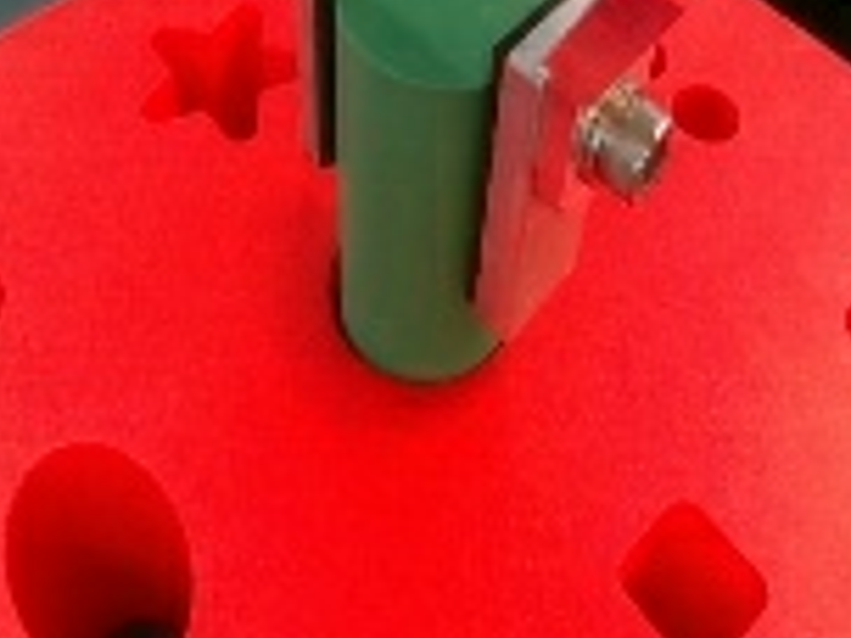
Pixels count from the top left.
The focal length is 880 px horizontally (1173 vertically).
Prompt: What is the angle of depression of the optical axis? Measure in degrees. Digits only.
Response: 48

